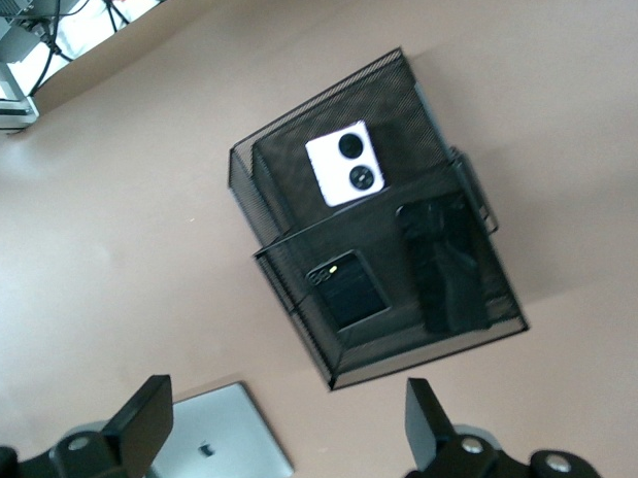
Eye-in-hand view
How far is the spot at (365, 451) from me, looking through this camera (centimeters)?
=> 69.5 cm.
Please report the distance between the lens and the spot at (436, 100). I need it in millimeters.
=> Roughly 517 mm from the viewpoint.
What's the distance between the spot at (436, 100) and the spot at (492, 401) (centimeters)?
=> Looks like 45.5 cm.
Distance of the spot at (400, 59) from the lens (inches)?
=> The depth is 20.2 in.
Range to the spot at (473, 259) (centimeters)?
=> 42.2 cm.
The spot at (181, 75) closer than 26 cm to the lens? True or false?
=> false
